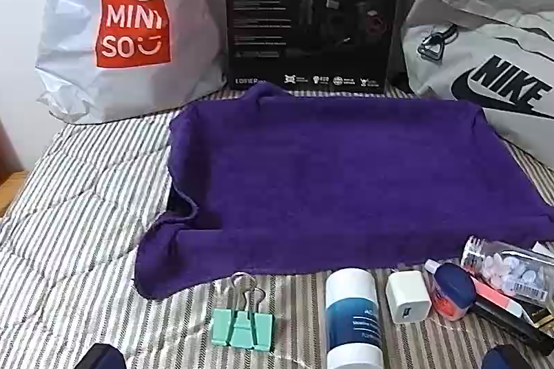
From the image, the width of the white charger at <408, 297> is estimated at 1.2 inches.
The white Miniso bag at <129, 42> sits 15.5 inches from the camera.
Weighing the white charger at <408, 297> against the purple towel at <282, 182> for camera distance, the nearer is the white charger.
